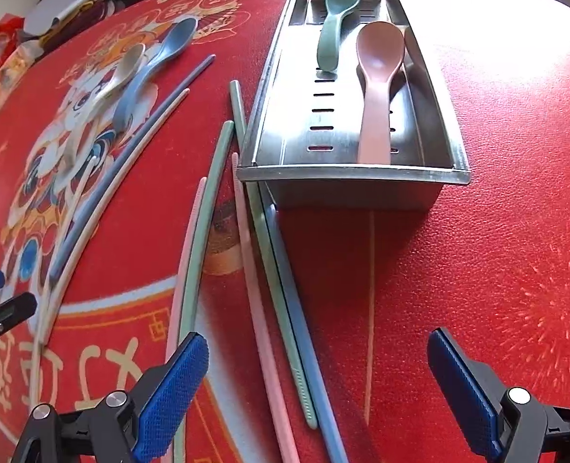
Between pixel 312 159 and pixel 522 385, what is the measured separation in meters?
0.166

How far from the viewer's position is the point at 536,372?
0.319ft

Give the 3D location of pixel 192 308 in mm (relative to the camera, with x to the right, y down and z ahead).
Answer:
(-48, 38, 145)

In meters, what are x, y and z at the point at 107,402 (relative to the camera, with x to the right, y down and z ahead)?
(-0.052, 0.046, 0.064)

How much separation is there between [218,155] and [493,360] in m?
0.187

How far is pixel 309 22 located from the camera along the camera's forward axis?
0.767ft

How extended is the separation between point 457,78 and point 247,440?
26.9cm

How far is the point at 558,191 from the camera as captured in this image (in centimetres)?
13.0

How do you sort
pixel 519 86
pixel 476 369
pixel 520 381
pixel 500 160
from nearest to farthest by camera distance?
pixel 476 369
pixel 520 381
pixel 500 160
pixel 519 86

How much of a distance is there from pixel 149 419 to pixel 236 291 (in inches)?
3.39

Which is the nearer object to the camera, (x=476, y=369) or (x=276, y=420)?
(x=476, y=369)

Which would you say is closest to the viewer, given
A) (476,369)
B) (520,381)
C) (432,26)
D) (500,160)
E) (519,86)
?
(476,369)

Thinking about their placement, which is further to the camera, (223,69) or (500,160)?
(223,69)

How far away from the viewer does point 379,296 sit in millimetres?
132

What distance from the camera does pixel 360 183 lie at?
0.124 meters

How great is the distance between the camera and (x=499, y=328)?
0.112 meters

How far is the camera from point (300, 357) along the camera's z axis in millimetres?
125

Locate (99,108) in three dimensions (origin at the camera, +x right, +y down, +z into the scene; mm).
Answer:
(-197, -132, 254)

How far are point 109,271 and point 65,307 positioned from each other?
0.051 meters

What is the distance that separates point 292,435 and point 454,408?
7.4cm

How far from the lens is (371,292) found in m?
0.133

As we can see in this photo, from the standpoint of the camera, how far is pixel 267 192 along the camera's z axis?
16.0cm

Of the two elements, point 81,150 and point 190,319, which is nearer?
point 190,319
